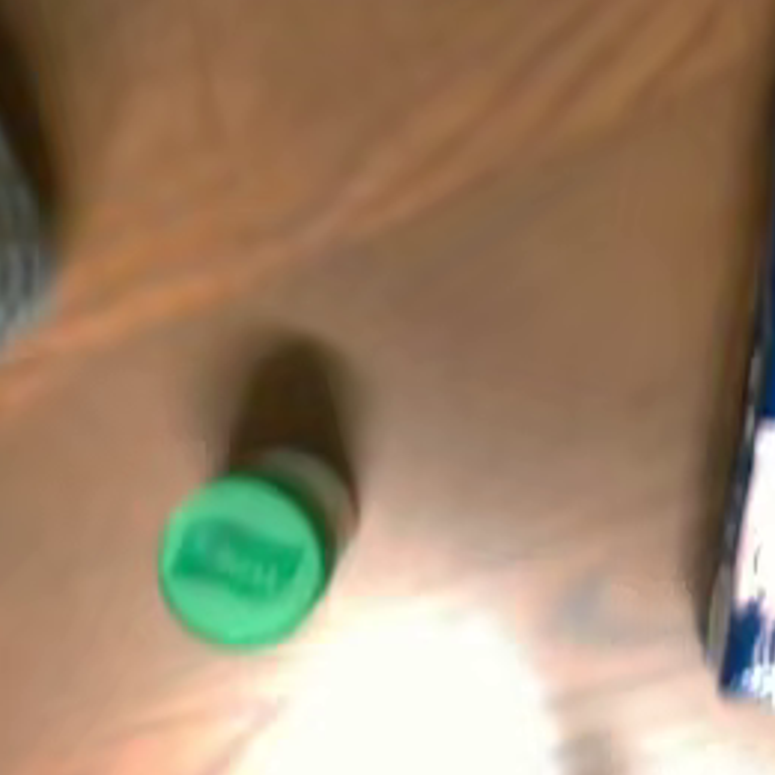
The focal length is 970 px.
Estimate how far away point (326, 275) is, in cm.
44.7
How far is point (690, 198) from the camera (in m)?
0.428
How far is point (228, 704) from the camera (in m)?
0.458
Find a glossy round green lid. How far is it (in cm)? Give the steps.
Location: (245, 541)
Edges: (182, 623), (302, 503)
Size in pixels = √((302 - 182)² + (623 - 503)²) = 170 px
Real size ≈ 6.7 cm
Depth = focal length · real size / size in pixels = 970 · 6.7 / 170 = 38.2 cm
